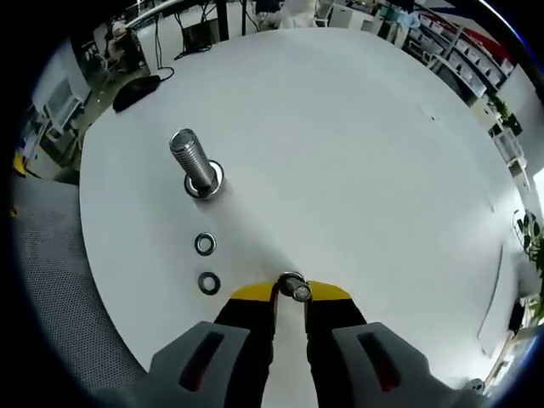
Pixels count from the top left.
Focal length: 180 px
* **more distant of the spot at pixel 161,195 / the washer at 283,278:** the spot at pixel 161,195
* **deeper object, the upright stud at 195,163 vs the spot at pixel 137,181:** the spot at pixel 137,181
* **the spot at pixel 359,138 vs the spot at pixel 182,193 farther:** the spot at pixel 359,138
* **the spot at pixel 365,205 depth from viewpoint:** 15.7 centimeters
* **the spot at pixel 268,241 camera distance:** 14.0 centimeters
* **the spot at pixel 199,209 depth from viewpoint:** 14.6 centimeters
